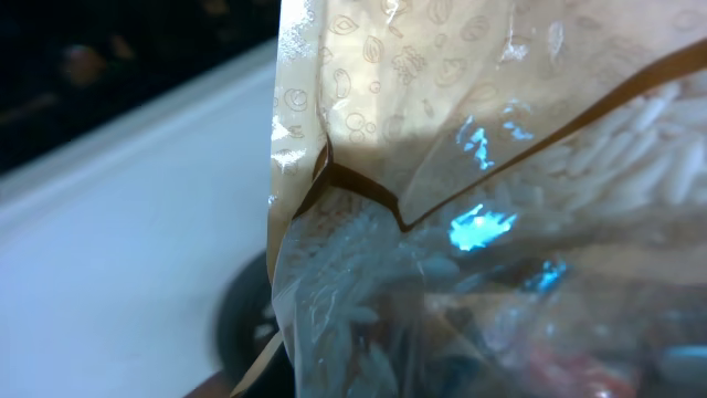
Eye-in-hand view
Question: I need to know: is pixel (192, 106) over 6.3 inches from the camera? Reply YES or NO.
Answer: YES

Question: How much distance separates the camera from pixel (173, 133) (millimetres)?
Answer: It's about 369 millimetres away.

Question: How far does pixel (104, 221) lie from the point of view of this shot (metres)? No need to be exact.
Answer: I'd say 0.36 metres.

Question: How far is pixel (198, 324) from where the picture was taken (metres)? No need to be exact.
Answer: Approximately 0.49 metres.

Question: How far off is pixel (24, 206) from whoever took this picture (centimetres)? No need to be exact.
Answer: Pixel (24, 206) sits about 33 centimetres away.

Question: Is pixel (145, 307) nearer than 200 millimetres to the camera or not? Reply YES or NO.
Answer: NO

